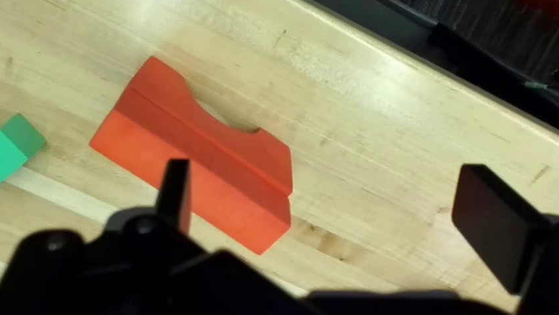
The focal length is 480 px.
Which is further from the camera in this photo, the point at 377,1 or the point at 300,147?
the point at 377,1

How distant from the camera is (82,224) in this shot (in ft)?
1.622

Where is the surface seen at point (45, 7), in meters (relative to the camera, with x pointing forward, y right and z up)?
(0.383, -0.195, 0.125)

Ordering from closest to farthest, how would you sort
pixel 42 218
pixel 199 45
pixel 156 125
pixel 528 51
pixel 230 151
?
pixel 156 125
pixel 230 151
pixel 199 45
pixel 42 218
pixel 528 51

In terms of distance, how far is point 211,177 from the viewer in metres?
0.330

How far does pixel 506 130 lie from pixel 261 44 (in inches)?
9.09

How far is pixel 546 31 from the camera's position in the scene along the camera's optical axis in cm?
139.7

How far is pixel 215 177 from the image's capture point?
13.01 inches

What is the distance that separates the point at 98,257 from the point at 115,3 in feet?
1.072

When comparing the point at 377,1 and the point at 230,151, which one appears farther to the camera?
the point at 377,1

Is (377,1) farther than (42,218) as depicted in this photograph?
Yes

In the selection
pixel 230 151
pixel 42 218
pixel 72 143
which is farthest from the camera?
pixel 42 218

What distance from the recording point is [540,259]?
0.106 metres

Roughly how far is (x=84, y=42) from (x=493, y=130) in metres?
0.368

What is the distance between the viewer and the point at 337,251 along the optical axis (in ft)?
1.684

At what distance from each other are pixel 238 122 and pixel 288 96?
51 millimetres

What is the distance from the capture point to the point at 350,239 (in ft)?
1.659

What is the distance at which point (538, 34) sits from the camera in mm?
1400

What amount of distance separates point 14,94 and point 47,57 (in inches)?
2.02

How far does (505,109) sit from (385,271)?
20.2 cm

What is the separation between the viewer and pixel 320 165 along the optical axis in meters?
0.462

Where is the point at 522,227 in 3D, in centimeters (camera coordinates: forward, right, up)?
(13.2, 6.2, -1.8)

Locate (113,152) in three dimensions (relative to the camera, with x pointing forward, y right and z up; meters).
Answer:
(0.318, -0.112, 0.003)
